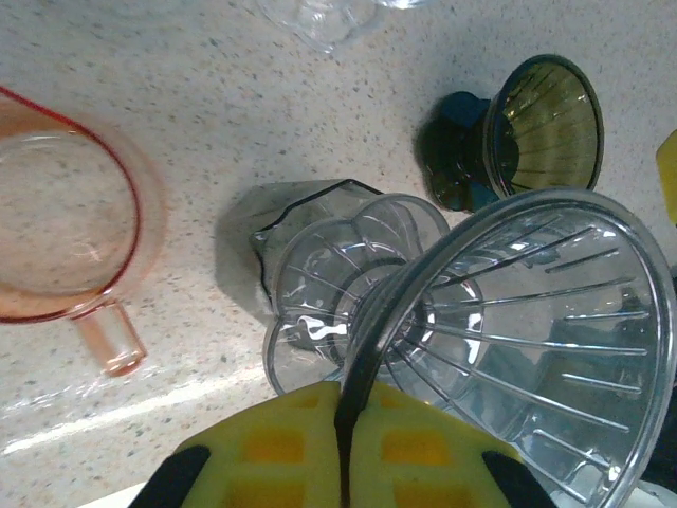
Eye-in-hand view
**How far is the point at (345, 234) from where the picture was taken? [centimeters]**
The point at (345, 234) sits about 14.8 cm away.

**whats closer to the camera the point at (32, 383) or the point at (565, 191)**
The point at (565, 191) is nearer the lens.

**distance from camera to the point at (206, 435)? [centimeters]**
Depth: 6.6 cm.

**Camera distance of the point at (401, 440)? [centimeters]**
That's 6.6 cm.

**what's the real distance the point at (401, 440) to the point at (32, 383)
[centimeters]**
23.3 cm

